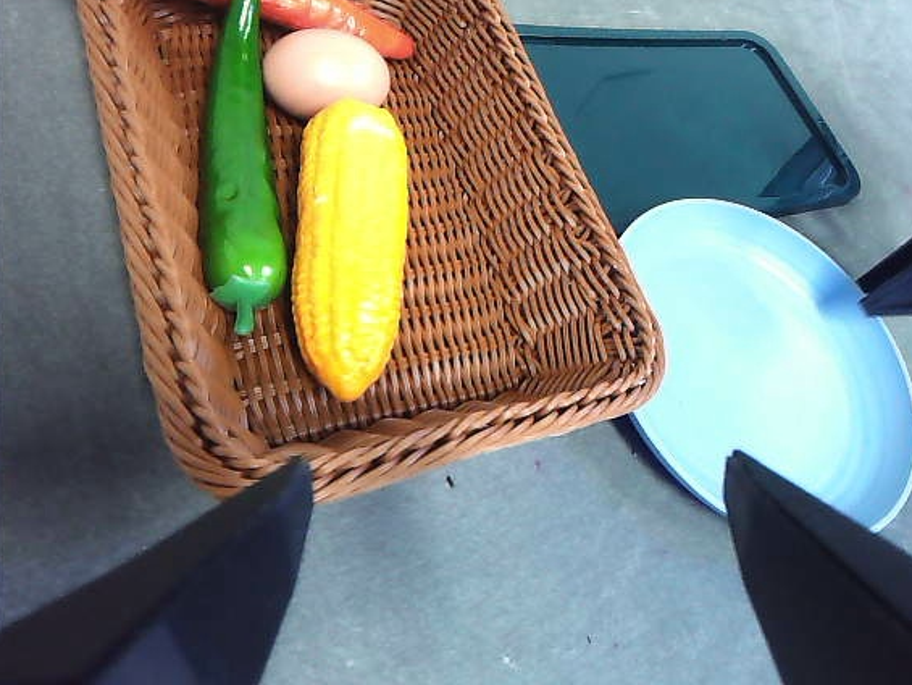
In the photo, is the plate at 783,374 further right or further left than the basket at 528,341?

Right.

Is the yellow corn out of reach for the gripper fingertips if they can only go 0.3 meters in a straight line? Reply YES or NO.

NO.

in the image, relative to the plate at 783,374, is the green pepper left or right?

Left.

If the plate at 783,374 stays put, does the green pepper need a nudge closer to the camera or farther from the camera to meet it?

Farther.

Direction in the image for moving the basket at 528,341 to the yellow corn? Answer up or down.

Up.

